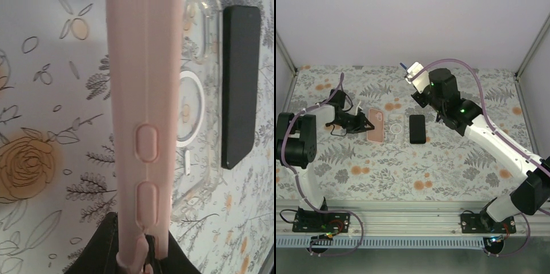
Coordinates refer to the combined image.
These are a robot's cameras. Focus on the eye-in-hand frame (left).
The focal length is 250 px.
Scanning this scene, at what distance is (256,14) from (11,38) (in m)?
0.229

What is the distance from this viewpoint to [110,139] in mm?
132

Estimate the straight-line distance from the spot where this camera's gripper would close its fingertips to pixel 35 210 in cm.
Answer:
4.4

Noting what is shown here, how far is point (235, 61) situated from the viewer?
215 millimetres

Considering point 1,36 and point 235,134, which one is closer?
point 1,36

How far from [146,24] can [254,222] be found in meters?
0.390

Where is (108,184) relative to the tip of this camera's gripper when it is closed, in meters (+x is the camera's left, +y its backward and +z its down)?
(0.015, -0.040, -0.008)

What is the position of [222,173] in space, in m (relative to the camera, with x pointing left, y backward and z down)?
(-0.086, -0.249, 0.036)

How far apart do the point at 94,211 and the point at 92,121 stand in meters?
0.048

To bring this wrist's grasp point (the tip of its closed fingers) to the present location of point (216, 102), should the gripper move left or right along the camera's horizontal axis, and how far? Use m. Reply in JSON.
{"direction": "right", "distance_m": 0.071}

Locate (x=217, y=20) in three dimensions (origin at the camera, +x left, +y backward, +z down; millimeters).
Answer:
(-65, -200, -94)

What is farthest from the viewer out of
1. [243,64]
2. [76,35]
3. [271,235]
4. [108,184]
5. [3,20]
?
[271,235]

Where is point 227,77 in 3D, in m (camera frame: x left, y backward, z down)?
(-0.077, -0.213, -0.051)

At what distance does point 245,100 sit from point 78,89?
0.191m

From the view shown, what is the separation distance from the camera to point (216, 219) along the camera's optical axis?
25.2 cm

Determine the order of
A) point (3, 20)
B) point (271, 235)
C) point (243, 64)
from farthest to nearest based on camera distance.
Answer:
point (271, 235) > point (243, 64) > point (3, 20)

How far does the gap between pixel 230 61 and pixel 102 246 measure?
193 millimetres

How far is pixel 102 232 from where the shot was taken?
0.073 meters

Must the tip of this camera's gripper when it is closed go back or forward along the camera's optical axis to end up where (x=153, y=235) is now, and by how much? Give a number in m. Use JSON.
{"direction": "back", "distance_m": 0.040}

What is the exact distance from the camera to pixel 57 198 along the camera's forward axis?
0.369 feet

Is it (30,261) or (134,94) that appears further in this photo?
(30,261)

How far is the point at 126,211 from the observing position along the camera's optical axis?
0.053 meters

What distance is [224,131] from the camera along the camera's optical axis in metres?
0.230

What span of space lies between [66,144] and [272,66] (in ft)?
1.038

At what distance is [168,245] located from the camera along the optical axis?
0.063 meters

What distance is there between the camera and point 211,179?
232 mm

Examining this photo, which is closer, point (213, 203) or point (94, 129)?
point (94, 129)
